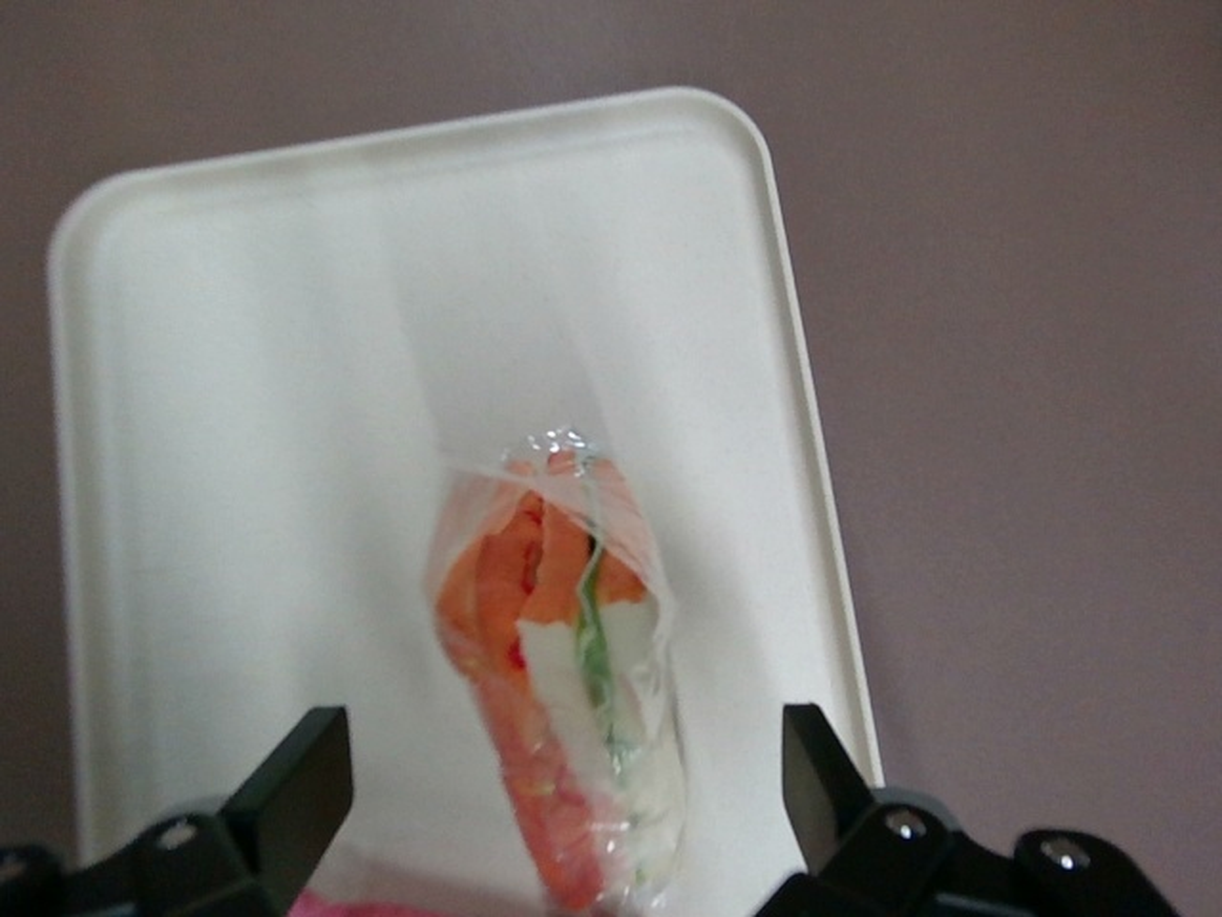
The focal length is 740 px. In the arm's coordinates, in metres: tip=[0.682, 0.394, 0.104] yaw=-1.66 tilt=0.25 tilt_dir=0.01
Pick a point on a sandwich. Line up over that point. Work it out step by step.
Sandwich: at (566, 688)
Where the gripper would land: (587, 680)
Offset right in the picture ≈ -0.006 m
Offset up in the picture ≈ -0.003 m
Picture right, in the arm's axes = (cos(yaw), sin(yaw)) = (cos(-1.66), sin(-1.66)) = (-0.089, -0.996)
Picture up, in the arm's axes = (-sin(yaw), cos(yaw)) = (0.996, -0.089)
Move = offset right × picture right + offset up × picture up = -0.006 × (-0.089, -0.996) + (-0.003) × (0.996, -0.089) = (-0.002, 0.006) m
Target = tip + move = (0.682, 0.394) + (-0.002, 0.006) = (0.680, 0.400) m
Distance to move = √((-0.002)² + 0.006²) = 0.006 m
Lined up already (within 0.02 m)? 0.006 < 0.02, so yes
